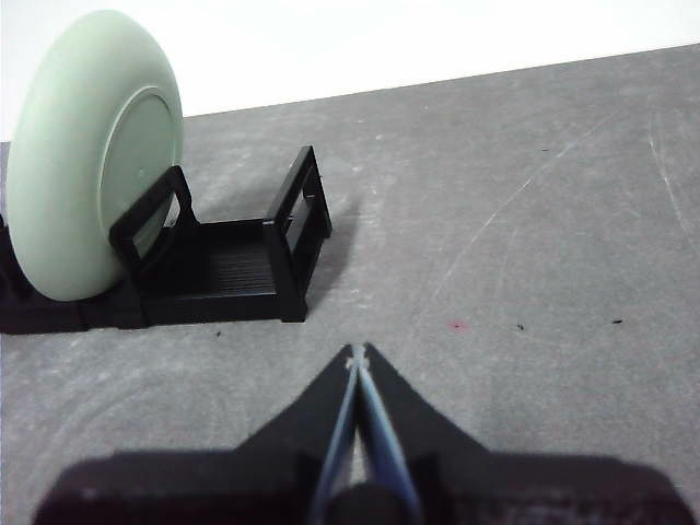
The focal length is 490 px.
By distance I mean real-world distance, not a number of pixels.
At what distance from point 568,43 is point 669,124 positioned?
0.273 metres

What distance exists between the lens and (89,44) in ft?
0.893

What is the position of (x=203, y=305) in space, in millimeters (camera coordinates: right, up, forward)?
(-107, -31, 343)

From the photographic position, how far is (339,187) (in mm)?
492

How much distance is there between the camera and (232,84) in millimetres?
775

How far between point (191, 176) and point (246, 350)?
0.336 m

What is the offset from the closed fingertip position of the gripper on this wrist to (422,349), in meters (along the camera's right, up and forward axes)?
(0.038, -0.027, 0.158)

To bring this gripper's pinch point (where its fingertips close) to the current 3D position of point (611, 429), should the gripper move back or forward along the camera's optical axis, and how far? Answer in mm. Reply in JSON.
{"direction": "forward", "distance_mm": 96}

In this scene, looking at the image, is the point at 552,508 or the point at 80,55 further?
the point at 80,55

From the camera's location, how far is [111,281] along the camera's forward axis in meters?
0.344

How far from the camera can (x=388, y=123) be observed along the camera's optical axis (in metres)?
0.622

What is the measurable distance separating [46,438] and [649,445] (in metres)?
0.316

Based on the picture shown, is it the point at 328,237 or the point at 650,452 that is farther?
the point at 328,237

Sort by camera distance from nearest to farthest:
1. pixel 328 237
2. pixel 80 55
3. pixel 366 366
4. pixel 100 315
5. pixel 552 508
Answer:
pixel 552 508, pixel 366 366, pixel 80 55, pixel 100 315, pixel 328 237

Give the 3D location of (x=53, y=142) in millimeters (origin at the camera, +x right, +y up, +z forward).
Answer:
(-159, 62, 259)

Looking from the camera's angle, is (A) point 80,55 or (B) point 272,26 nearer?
(A) point 80,55

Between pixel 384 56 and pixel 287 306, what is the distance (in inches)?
20.70

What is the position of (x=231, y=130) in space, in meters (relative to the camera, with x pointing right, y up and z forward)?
(-0.181, 0.186, 0.703)

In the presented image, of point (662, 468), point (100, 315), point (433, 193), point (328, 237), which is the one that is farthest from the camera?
point (433, 193)

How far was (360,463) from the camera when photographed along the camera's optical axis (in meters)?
0.238

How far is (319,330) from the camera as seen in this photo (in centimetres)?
32.2

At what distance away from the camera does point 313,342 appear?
31.3 cm

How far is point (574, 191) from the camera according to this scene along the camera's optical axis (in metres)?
0.406

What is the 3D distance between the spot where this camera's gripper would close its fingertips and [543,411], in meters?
0.151

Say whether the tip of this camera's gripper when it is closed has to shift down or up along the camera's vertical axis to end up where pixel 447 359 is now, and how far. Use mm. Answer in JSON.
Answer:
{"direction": "down", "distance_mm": 30}

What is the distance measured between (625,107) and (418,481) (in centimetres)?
57.4

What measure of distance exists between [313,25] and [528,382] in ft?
2.063
